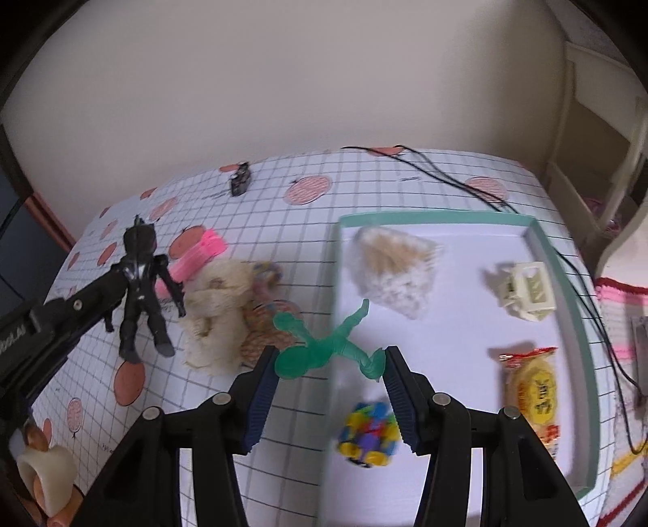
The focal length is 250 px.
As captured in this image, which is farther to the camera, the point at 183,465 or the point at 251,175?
the point at 251,175

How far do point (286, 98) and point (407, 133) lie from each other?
0.228 m

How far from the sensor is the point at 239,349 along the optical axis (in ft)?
0.660

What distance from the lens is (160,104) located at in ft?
1.122

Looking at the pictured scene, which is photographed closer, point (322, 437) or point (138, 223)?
point (138, 223)

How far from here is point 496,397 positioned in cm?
15.1

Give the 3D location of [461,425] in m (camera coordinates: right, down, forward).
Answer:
(0.042, 0.044, 0.062)

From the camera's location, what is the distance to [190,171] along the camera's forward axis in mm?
492

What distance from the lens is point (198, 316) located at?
0.197m

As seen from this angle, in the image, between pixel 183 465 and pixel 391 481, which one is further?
pixel 183 465

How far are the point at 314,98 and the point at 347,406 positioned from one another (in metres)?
0.458

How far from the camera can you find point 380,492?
0.132 m

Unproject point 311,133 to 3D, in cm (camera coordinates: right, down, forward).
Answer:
(-3.2, -28.8, 40.7)

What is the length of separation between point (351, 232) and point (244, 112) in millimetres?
359

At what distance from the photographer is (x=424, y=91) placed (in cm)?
30.2

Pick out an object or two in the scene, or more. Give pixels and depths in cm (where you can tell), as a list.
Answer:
- colourful block toy (369, 432): 13.0 cm
- snack packet (535, 389)
- bench (365, 191): 31.4 cm
- green-rimmed tray (539, 239): 20.1 cm
- cream knitted cloth (215, 312): 19.5 cm
- black cable (466, 187)

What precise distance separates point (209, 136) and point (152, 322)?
0.486 m

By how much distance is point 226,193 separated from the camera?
37.9cm
